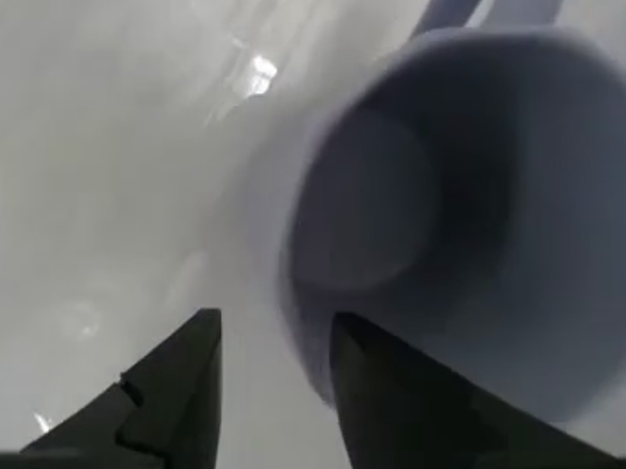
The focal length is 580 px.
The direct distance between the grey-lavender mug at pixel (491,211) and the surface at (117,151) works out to 0.130 metres.
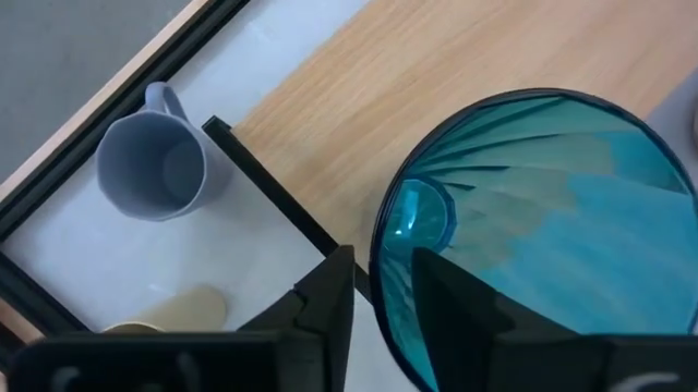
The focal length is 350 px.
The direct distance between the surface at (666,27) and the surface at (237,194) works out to 0.418 metres.
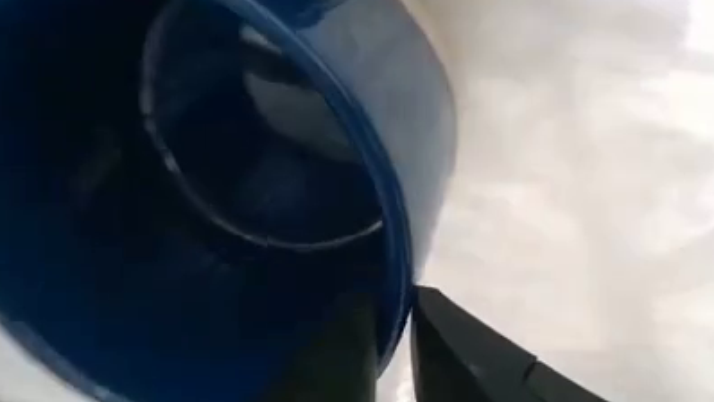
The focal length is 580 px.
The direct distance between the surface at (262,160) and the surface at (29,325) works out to 0.080 metres.
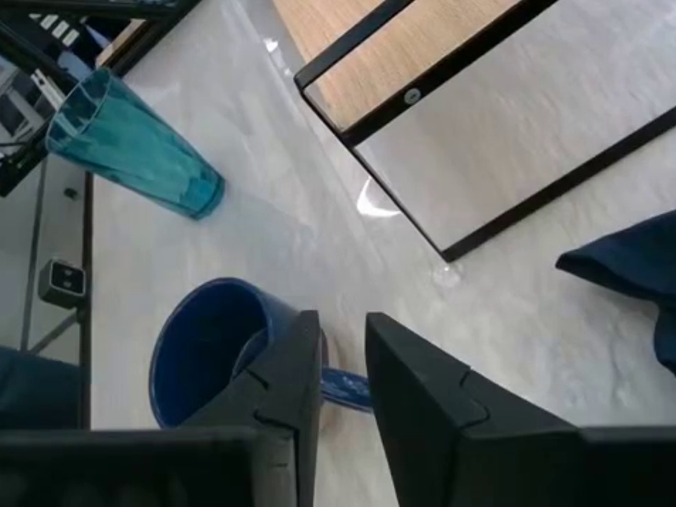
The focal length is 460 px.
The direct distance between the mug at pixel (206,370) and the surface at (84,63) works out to 0.759 metres.
